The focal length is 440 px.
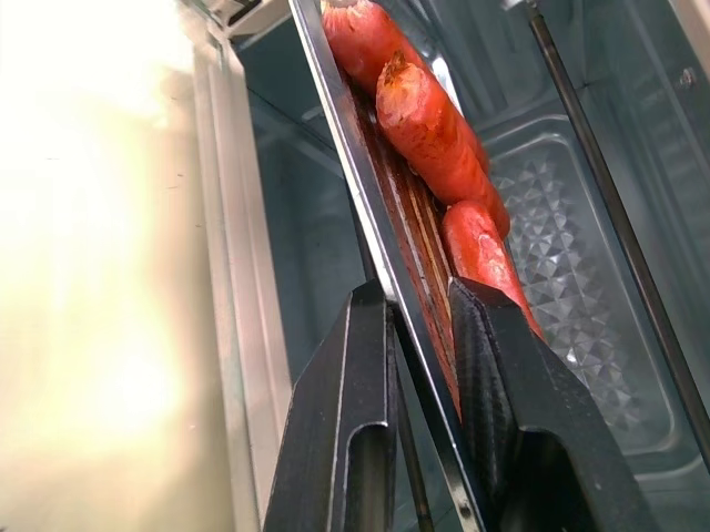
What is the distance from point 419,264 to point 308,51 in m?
0.06

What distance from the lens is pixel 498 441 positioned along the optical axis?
62 millimetres

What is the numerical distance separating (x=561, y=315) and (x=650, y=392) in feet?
0.19

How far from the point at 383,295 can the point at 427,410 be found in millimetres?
22

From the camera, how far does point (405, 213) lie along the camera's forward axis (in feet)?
0.37

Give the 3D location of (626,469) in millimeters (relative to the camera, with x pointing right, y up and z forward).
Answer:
(36, -27, 56)

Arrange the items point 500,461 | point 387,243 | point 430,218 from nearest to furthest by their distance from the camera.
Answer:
1. point 500,461
2. point 387,243
3. point 430,218

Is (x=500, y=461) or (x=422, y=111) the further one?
(x=422, y=111)

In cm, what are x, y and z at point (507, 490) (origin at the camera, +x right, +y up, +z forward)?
(2.2, -3.2, 6.1)

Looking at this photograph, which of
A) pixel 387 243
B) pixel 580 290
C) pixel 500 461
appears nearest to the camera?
pixel 500 461

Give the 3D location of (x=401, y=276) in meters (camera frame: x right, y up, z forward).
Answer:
(0.010, -0.002, 0.086)

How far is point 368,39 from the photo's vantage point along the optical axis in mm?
115

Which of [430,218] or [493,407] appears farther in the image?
[430,218]

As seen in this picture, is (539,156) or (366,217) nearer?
(366,217)

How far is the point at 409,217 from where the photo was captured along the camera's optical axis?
0.383 feet

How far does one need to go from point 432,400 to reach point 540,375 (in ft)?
0.06

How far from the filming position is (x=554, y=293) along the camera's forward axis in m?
0.26

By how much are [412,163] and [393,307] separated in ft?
0.20

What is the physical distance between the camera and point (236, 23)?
0.18 metres

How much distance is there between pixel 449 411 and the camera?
75 mm

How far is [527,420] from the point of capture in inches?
2.25

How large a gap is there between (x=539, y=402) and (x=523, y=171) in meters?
0.26

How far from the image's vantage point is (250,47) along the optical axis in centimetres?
19.2
